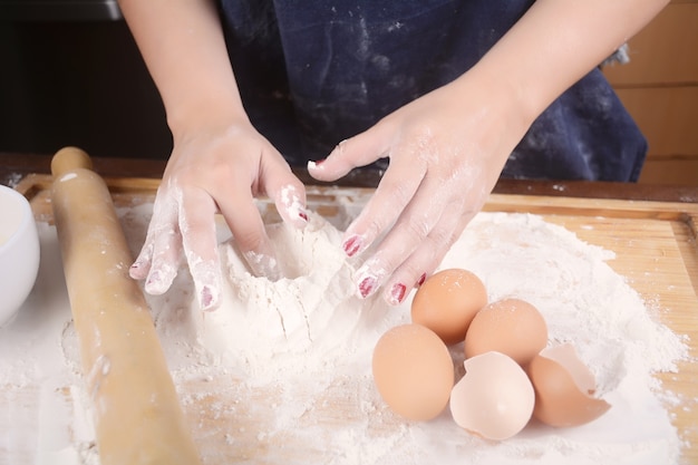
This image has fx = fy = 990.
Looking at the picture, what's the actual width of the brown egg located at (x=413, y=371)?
Roughly 4.4 centimeters
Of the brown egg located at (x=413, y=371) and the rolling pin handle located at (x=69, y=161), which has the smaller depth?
The brown egg
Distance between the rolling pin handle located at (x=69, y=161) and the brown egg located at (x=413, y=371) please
Roughly 31.8 centimeters
